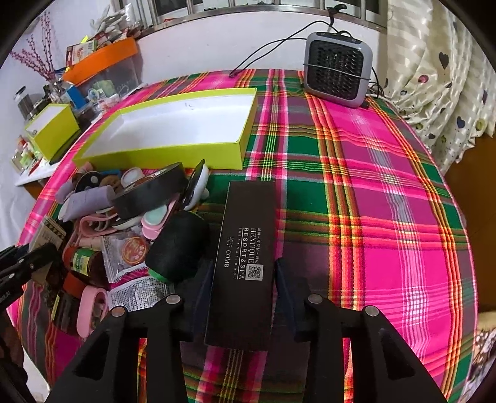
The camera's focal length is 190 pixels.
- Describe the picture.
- A robot gripper reaches over a table with a bright plaid cloth, holding a long dark box beside a pile of small items, with an open tray and a small heater or fan behind.
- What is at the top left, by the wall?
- It is a clear plastic container with an orange lid.
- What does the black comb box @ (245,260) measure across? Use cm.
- 4 cm
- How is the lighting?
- Bright and clear.
